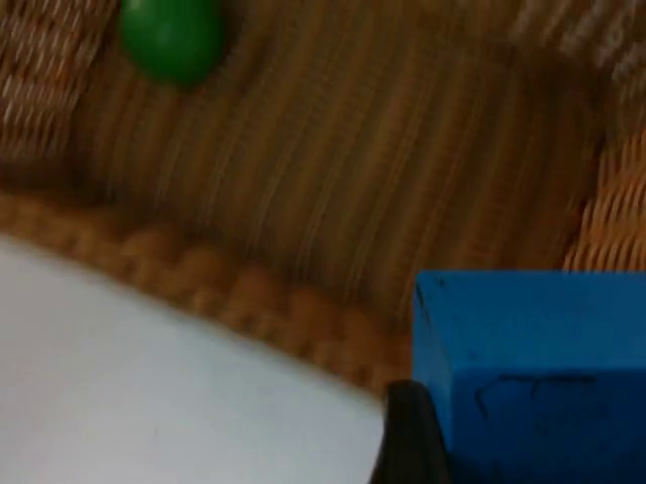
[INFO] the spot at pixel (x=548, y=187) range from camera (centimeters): 28.0
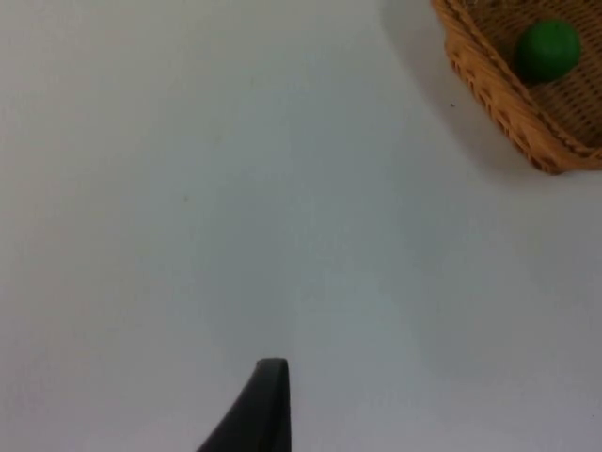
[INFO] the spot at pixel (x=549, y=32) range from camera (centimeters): 40.4
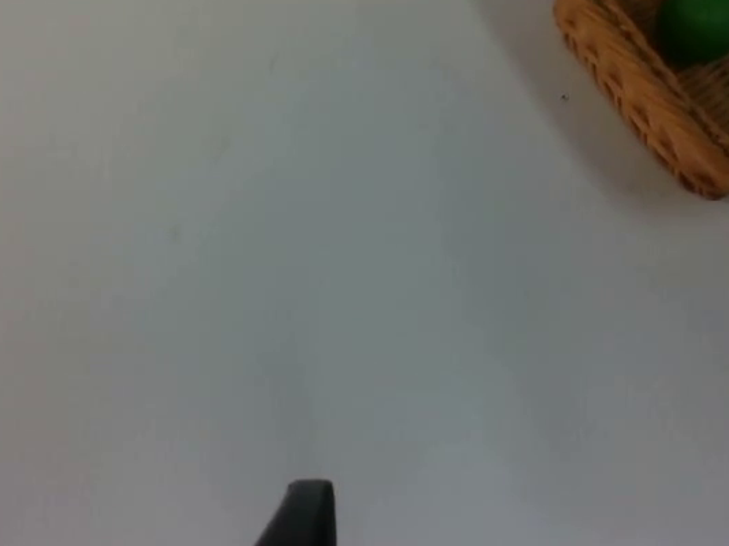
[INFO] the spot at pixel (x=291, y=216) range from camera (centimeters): 40.8
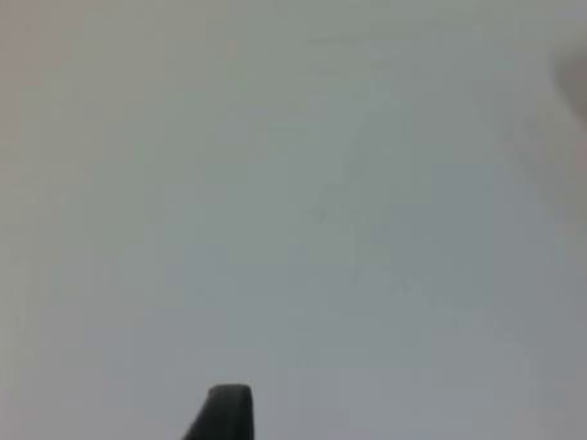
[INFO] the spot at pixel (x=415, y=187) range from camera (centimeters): 52.8
